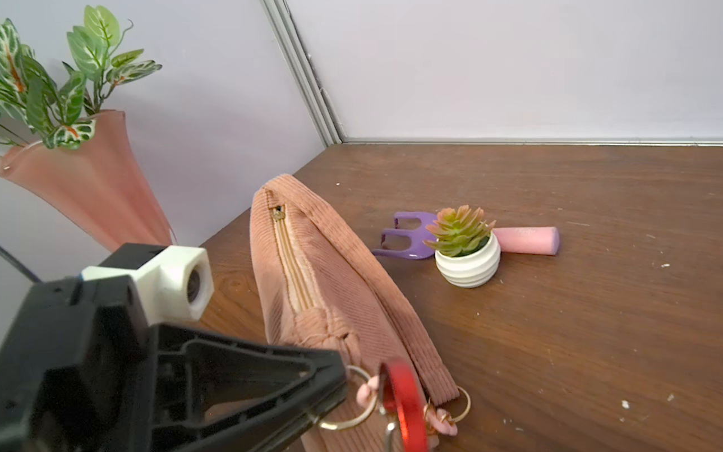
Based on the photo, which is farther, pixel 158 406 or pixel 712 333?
pixel 712 333

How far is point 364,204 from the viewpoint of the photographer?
0.630m

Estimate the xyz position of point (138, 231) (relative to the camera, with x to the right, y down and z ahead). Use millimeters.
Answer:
(-318, 9, 578)

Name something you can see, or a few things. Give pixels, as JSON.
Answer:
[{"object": "gold ring", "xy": [341, 425]}]

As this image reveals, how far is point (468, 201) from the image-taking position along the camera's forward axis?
0.524 metres

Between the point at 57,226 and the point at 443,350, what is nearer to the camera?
the point at 443,350

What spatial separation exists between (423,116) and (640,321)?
503mm

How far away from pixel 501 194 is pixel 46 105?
57.4 centimetres

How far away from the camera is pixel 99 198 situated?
54.1 cm

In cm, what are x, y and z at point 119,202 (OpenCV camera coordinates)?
(-33.0, -2.8, 55.8)

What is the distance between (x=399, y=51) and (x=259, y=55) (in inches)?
12.40

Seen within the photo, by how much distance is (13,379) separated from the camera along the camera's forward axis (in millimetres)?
115

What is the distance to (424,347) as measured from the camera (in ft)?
1.052

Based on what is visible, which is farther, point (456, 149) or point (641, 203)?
point (456, 149)

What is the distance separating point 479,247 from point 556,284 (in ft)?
0.268

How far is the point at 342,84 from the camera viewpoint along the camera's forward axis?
81.2 centimetres

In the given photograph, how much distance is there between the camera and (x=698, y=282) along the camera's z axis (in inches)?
11.23

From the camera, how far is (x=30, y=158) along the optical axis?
1.630ft
